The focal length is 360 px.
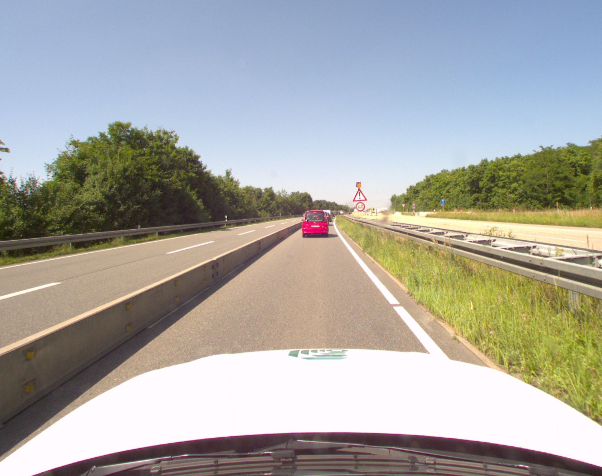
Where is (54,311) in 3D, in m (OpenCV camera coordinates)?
(-3.89, 1.13, 5.99)

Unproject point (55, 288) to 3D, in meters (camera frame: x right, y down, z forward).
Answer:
(-5.26, 1.05, 8.08)

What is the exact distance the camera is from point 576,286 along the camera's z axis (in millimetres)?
3641

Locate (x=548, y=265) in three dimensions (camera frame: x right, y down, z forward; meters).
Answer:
(2.81, 0.30, 4.05)

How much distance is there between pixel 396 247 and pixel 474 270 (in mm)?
5210

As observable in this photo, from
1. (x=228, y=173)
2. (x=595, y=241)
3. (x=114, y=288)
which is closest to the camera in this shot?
(x=114, y=288)

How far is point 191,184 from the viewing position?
40.7m

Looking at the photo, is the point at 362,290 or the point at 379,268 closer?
the point at 362,290

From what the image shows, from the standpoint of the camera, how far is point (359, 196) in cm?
2762

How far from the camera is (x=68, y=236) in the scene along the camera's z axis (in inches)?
608

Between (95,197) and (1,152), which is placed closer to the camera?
(1,152)

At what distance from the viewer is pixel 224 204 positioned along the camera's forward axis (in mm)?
48438

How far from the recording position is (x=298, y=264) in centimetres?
1093

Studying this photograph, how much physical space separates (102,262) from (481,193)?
214 feet

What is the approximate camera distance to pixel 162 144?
3172 centimetres

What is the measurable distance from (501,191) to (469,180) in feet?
26.3

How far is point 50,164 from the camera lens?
24385 mm

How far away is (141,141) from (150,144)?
1.14 meters

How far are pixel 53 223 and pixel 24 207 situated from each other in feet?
4.40

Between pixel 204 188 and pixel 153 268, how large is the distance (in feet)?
109

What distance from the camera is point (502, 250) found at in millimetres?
5667

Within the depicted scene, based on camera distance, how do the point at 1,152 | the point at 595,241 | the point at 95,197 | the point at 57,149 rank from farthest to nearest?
the point at 57,149
the point at 95,197
the point at 1,152
the point at 595,241

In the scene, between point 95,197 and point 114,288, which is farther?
point 95,197
